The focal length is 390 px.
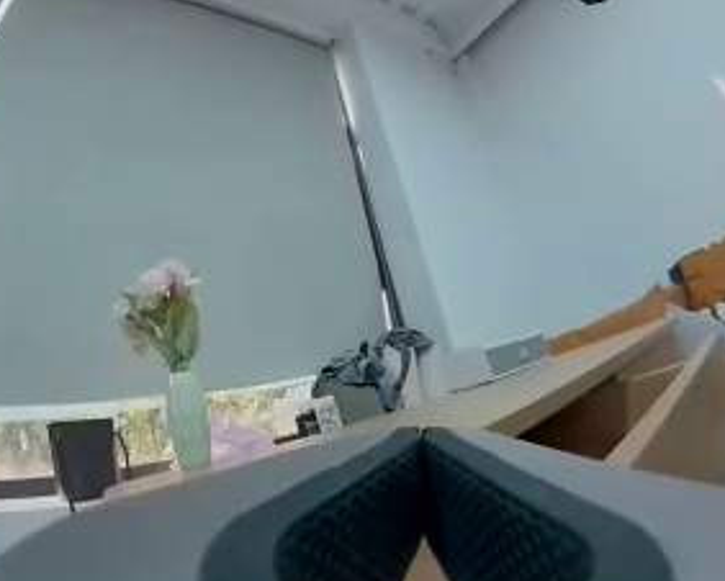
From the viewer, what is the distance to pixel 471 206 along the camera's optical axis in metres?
1.949

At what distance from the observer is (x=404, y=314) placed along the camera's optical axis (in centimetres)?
169.4

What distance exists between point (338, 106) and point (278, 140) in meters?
0.514

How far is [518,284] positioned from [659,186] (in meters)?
0.896

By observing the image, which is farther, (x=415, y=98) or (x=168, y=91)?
(x=415, y=98)

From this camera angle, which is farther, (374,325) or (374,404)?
(374,325)

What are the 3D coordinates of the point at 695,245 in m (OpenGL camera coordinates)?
(1.567, 0.177, -1.437)

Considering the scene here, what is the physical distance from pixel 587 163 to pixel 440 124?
2.877 feet

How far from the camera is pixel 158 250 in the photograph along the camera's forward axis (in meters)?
1.225

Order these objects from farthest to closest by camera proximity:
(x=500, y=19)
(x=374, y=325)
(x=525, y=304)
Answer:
(x=500, y=19), (x=525, y=304), (x=374, y=325)

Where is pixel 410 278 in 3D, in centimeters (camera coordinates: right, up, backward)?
(20.4, 4.8, -166.4)

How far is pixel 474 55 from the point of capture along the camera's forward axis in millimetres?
2418

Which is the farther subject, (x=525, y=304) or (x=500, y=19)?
(x=500, y=19)

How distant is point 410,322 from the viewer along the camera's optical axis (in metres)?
1.671

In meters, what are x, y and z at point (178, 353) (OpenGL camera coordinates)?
(-0.247, -0.087, -0.510)

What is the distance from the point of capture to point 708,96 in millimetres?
1293

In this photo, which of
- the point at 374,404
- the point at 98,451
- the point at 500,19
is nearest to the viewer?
the point at 98,451

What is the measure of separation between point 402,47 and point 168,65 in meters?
1.478

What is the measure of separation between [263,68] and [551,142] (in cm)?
167.4

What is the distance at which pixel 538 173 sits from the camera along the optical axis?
210.2cm

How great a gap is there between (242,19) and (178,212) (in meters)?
1.282

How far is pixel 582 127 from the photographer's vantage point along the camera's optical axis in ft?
6.068

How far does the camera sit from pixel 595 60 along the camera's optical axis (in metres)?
1.733
